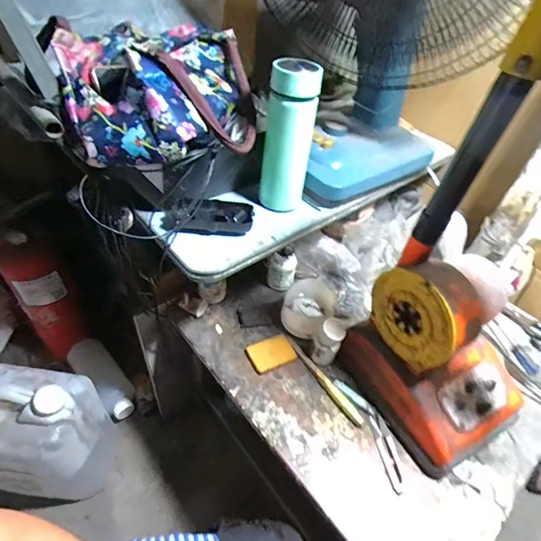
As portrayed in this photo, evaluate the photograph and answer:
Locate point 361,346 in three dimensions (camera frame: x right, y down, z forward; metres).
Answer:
(0.137, 0.115, 0.544)

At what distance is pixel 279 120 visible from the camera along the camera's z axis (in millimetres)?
474

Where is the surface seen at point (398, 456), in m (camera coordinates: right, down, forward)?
(0.180, 0.261, 0.507)

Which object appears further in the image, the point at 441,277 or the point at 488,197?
the point at 488,197

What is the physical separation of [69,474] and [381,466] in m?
0.521

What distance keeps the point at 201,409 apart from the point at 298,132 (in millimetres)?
640

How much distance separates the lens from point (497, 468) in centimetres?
50.1

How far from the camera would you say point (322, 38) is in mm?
713

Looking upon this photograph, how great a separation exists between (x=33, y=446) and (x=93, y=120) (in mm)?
505

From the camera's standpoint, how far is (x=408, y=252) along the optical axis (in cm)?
46.0

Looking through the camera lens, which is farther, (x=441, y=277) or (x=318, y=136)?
(x=318, y=136)

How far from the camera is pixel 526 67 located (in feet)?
0.966

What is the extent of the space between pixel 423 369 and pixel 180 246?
360 mm

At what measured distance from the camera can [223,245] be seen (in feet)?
1.629

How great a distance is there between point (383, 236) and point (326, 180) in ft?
0.654

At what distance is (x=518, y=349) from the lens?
615mm

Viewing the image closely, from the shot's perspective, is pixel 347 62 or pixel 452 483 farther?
pixel 347 62

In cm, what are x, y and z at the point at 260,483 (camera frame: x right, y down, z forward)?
(-2.2, 45.0, 75.9)

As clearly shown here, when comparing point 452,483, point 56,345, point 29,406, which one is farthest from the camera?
point 56,345

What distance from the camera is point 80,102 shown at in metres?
0.400

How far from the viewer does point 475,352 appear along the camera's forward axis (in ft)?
1.729

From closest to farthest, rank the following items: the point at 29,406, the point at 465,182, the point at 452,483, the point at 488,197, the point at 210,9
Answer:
the point at 465,182, the point at 452,483, the point at 29,406, the point at 210,9, the point at 488,197

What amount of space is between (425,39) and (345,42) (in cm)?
36.1
